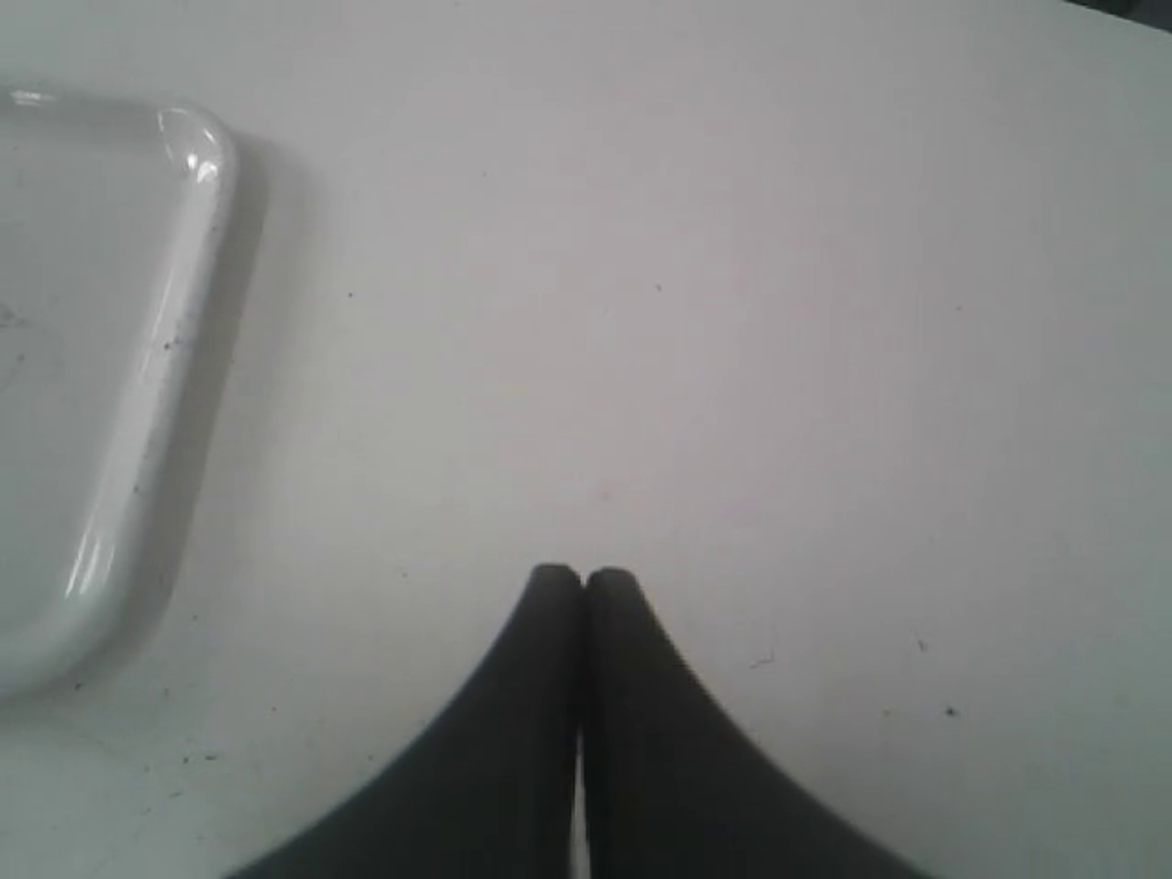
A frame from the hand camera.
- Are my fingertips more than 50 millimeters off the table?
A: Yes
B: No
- A: Yes
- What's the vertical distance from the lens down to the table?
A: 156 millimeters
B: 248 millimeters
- B: 248 millimeters
